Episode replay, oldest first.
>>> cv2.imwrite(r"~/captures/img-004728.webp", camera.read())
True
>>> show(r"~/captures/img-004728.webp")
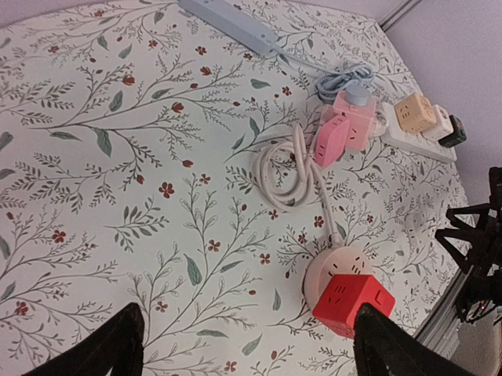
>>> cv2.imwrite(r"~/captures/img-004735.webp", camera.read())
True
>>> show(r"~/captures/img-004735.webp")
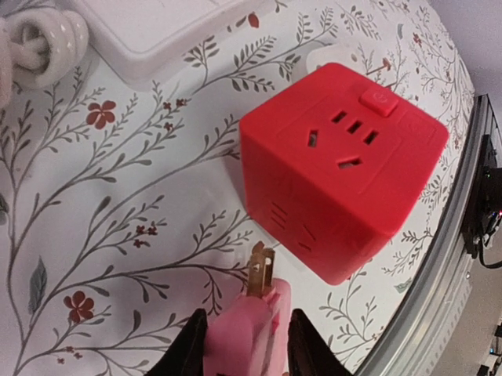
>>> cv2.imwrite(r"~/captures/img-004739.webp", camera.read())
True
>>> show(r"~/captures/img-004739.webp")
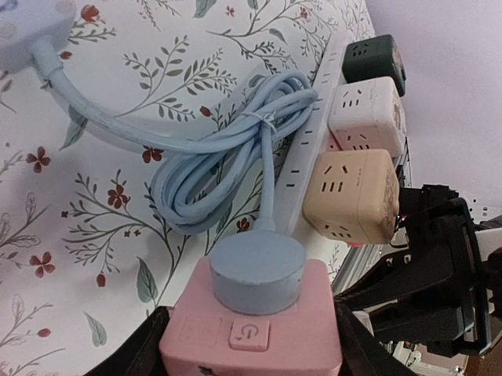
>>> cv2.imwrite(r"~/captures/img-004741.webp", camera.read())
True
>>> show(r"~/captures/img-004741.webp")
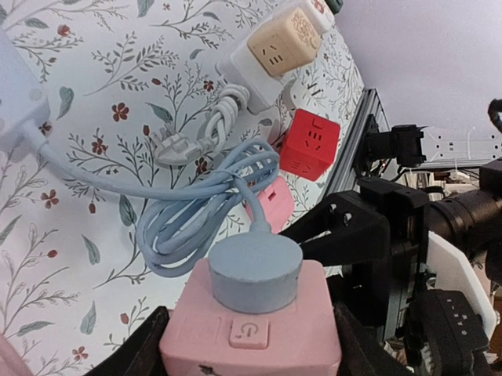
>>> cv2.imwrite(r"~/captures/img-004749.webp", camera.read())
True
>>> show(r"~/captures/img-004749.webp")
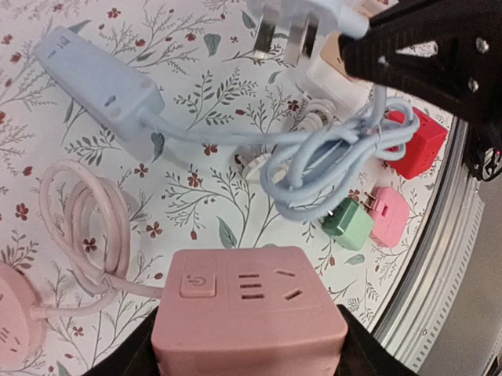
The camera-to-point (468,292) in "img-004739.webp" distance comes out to 4.2 inches.
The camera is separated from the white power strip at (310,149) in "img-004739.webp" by 8.2 inches.
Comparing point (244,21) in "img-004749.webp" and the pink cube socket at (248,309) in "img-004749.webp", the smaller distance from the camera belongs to the pink cube socket at (248,309) in "img-004749.webp".
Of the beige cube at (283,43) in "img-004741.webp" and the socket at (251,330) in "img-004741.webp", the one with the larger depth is the beige cube.
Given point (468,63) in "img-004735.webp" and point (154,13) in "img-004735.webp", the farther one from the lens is point (468,63) in "img-004735.webp".
